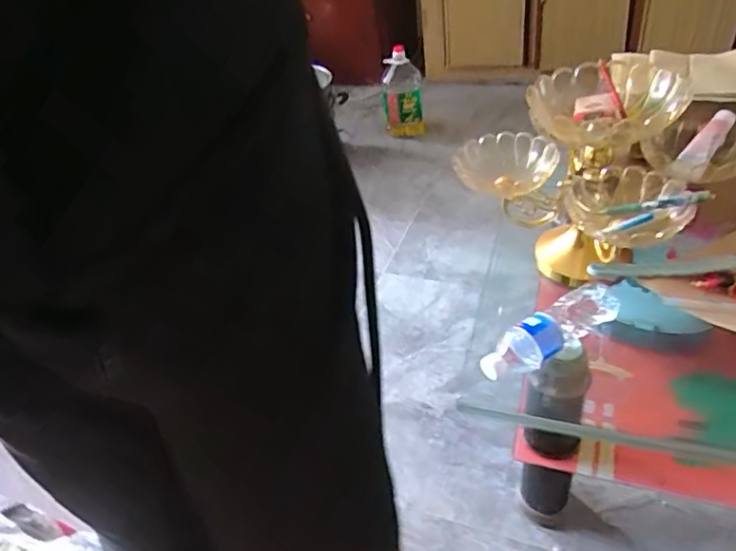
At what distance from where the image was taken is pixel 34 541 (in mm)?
658

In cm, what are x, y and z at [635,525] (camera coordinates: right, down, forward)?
(48.5, 45.4, 100.9)

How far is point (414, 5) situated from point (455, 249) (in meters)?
1.370

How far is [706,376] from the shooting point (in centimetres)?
95.2

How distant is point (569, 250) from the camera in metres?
0.845

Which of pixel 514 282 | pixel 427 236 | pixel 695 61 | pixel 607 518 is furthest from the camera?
pixel 427 236

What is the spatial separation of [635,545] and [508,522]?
0.216 metres

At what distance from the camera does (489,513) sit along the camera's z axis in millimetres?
1057

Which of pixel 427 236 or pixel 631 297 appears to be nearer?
pixel 631 297

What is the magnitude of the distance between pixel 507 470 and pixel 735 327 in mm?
574

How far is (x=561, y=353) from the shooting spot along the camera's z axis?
77.5cm

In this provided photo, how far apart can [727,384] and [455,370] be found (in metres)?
0.548

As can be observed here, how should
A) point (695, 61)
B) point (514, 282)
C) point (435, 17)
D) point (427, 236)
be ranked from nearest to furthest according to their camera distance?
1. point (695, 61)
2. point (514, 282)
3. point (427, 236)
4. point (435, 17)

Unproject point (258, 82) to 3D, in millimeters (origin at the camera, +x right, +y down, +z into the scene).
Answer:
(-47, -83, 239)

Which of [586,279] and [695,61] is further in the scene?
[695,61]

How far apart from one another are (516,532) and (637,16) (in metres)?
2.372

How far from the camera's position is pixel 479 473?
1.132 meters

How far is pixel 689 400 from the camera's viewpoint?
0.956 metres

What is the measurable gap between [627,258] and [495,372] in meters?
0.261

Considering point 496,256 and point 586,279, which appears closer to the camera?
point 586,279

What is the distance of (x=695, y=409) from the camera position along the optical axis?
3.120 ft

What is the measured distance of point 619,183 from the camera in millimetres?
805

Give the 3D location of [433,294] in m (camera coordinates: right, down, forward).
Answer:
(0.180, 0.054, 1.539)
